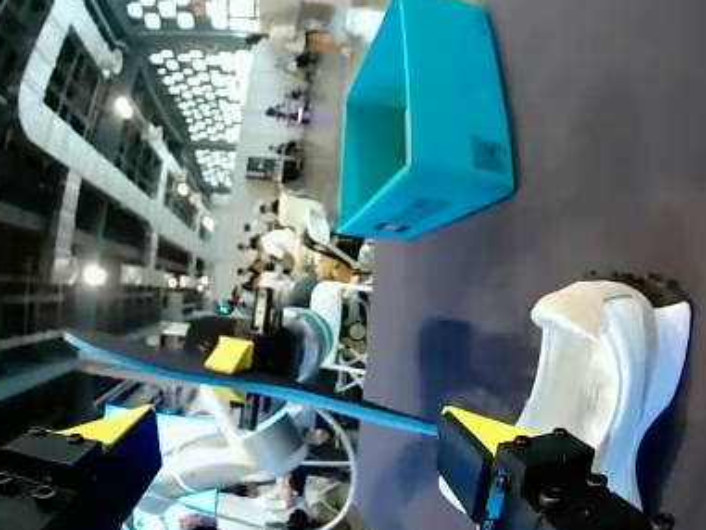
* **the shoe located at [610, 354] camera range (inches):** 7.4
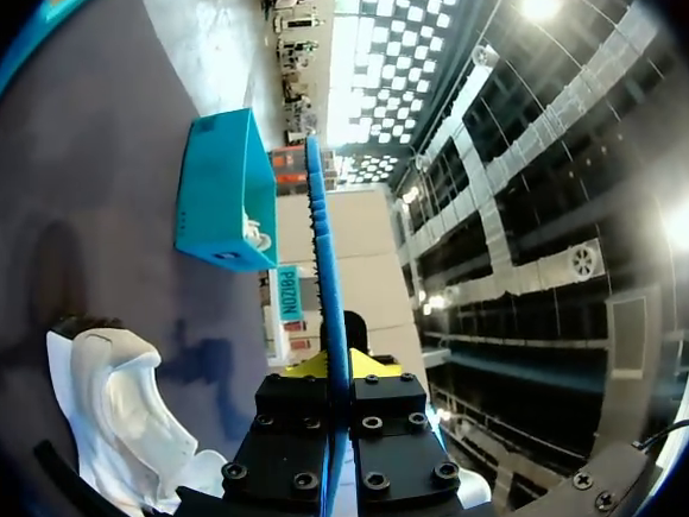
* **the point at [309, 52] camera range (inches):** 199.0
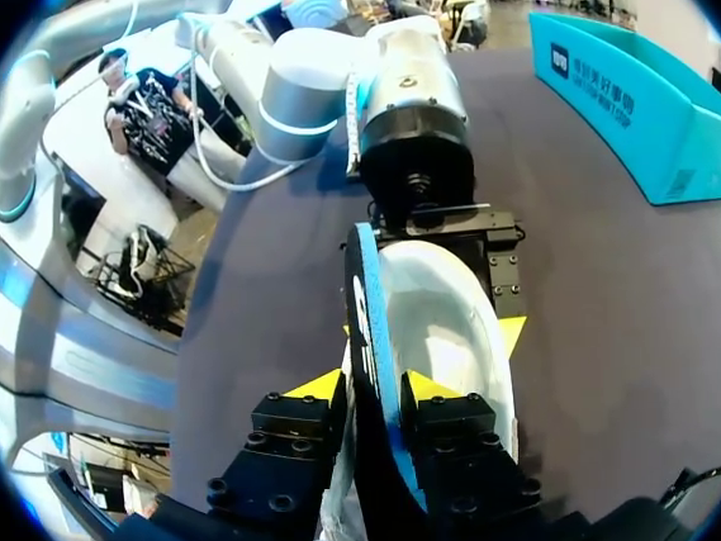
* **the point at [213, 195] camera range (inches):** 60.5
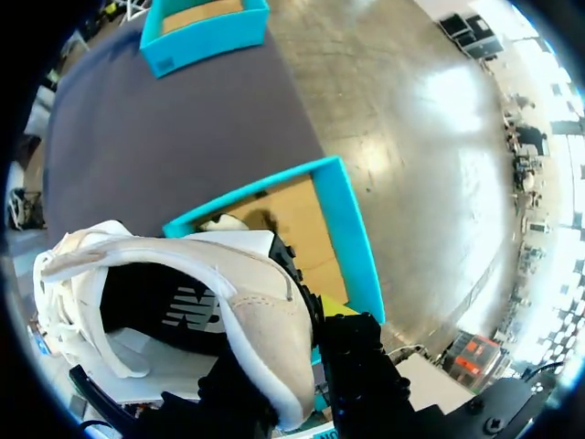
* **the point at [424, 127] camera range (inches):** 60.8
